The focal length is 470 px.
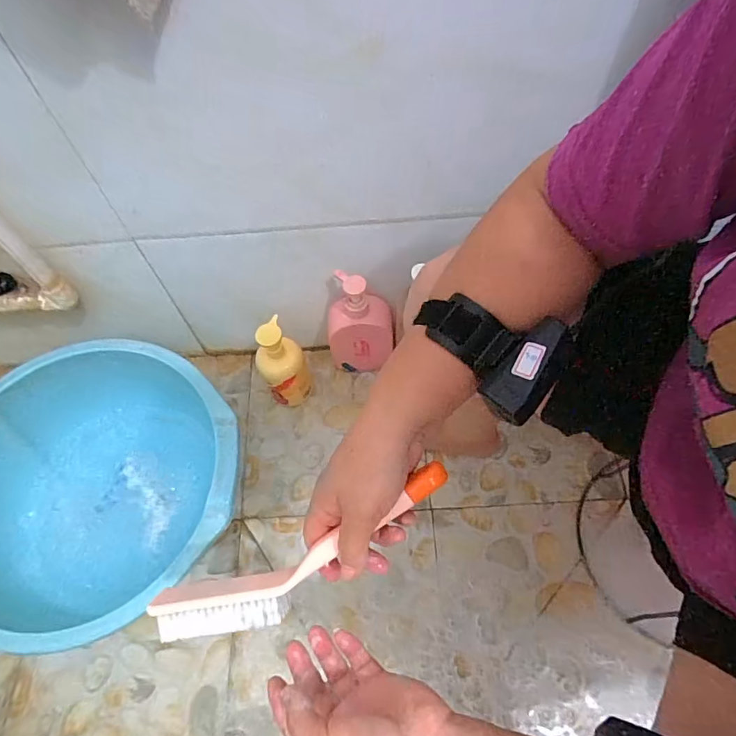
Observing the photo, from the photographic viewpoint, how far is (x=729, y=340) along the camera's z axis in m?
0.211

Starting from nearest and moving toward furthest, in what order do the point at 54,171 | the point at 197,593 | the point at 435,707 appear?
the point at 435,707
the point at 197,593
the point at 54,171

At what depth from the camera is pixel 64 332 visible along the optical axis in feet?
2.631

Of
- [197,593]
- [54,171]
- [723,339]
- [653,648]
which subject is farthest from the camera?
[653,648]

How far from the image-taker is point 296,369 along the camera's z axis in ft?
2.434

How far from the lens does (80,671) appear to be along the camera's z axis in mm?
640

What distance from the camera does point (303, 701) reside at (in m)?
0.272

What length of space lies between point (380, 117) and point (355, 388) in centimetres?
45.2

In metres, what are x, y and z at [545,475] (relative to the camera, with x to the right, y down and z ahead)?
(0.280, 0.172, 0.745)

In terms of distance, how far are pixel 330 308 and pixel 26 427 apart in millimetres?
486

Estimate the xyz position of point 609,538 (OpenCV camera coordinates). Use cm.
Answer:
(35.8, 25.5, 69.6)

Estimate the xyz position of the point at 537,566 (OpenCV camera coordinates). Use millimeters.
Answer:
(248, 292, 684)

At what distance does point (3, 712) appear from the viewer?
2.006 feet

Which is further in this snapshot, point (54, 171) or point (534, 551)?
point (534, 551)

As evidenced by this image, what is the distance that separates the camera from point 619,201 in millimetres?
275

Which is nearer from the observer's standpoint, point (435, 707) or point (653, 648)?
point (435, 707)

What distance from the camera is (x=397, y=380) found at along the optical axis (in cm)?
31.5

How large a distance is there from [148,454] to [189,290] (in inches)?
10.79

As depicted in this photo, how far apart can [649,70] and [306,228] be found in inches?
17.56

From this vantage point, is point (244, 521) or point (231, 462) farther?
point (244, 521)

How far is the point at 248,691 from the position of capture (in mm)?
621

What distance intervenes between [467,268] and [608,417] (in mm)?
190

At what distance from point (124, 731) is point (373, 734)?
1.895 feet
